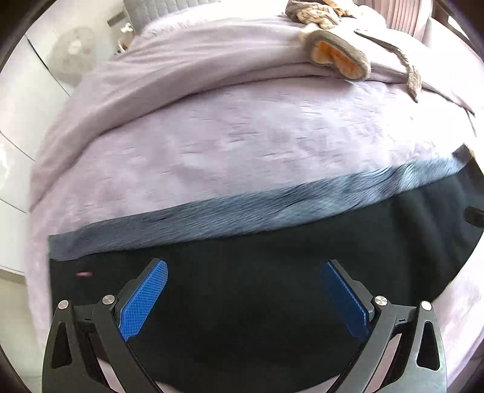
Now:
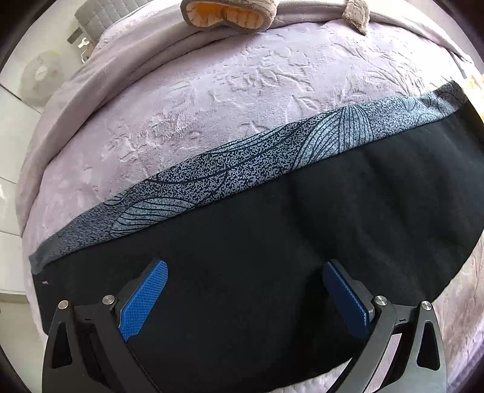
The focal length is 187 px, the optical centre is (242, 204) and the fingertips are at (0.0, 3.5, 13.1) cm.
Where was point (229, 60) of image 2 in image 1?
[330, 100]
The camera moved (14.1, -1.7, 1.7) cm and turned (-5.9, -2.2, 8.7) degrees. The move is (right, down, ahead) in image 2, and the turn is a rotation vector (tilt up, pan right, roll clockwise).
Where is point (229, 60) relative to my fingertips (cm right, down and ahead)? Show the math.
In image 1: (330, 100)
Lens distortion: too large to triangulate
Depth ~ 17.1 cm
Right of the camera ~ -1.5 cm
Down from the camera ~ -17.0 cm
Offset = (right, down, depth) - fingertips = (-1.5, -17.0, 17.1) - (0.0, 3.5, 13.1) = (-1.5, -20.5, 4.0) cm
Between the fingers? no
